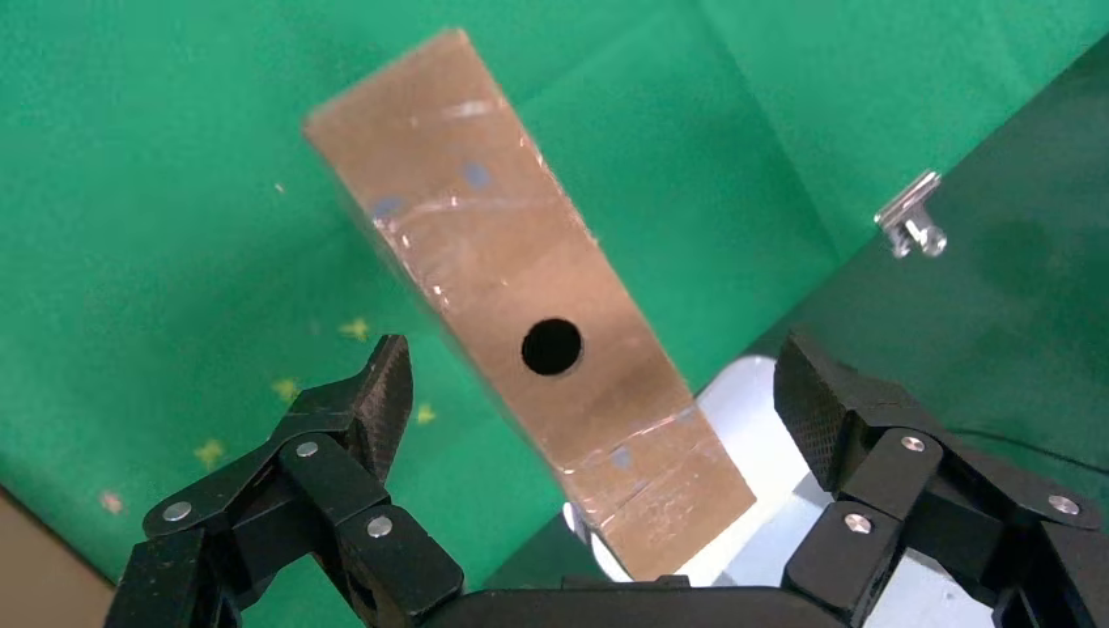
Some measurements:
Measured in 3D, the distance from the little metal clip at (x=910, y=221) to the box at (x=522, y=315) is 19 inches.
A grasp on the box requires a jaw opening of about 2 inches.
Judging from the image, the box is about 7 inches long.
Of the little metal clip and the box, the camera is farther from the little metal clip.
